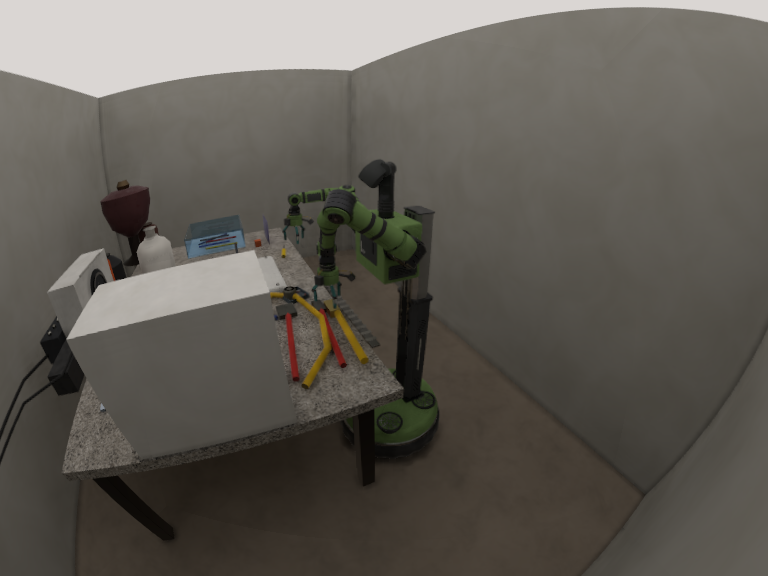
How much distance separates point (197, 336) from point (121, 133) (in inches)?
135.43

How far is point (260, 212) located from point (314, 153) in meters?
0.966

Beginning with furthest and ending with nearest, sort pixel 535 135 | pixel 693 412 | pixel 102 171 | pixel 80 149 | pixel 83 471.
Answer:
pixel 102 171 → pixel 80 149 → pixel 535 135 → pixel 693 412 → pixel 83 471

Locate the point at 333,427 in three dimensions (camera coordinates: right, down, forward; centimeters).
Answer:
(-30.4, 83.9, 179.9)

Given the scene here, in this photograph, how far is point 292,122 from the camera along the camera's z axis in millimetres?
3311

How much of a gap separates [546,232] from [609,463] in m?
1.473

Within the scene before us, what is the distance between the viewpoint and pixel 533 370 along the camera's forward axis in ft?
6.381

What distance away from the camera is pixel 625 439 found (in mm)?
1319

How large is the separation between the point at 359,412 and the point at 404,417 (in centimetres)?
62.8

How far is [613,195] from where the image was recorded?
48.55 inches

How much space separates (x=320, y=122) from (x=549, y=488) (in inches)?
160.76

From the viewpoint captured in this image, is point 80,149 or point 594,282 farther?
point 80,149

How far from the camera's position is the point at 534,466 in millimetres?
1500

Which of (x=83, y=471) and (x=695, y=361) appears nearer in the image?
(x=83, y=471)

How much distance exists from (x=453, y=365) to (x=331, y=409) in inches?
58.72

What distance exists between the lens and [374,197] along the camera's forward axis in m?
3.509

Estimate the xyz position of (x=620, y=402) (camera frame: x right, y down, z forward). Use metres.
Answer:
(1.296, 0.627, 1.355)

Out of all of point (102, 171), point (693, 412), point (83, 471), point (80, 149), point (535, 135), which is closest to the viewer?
point (83, 471)

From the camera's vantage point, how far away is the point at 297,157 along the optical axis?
3531mm

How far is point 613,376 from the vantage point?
1392mm

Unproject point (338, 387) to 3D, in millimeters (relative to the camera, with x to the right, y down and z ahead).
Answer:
(-163, 357, 1109)

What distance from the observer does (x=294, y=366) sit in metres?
1.162

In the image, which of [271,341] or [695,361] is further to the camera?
[695,361]
